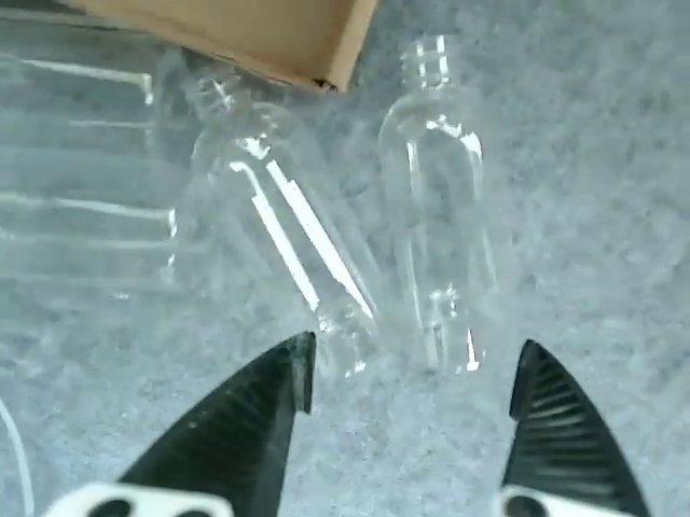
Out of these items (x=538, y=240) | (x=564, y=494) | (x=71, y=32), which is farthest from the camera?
(x=538, y=240)

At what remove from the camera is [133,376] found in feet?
0.69

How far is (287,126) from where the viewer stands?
0.18 metres

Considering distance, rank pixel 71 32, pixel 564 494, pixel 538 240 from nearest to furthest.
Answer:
pixel 564 494, pixel 71 32, pixel 538 240

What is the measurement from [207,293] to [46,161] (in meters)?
0.08

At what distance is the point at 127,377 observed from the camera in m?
0.21

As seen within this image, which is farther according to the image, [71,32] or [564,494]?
[71,32]

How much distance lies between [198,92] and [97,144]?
1.71 inches

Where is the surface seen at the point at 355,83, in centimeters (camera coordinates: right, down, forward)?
(-0.1, -6.5, 17.9)

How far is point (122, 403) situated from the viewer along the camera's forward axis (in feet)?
0.71

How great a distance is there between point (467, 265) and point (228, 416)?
0.13 meters

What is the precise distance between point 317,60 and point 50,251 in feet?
0.42

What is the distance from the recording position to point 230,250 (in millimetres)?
196

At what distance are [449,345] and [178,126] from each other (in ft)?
0.46

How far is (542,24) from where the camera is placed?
0.18 metres

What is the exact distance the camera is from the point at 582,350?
21.6cm

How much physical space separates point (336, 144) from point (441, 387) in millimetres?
116

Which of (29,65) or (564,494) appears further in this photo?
(29,65)

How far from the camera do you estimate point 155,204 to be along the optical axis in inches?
7.48

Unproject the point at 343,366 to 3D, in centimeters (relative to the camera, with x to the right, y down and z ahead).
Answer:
(-0.6, 4.8, 21.4)

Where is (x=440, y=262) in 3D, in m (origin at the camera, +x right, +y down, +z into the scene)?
(0.035, 0.001, 0.201)

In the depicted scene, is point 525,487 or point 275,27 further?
point 275,27

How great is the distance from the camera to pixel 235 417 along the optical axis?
3.59 inches
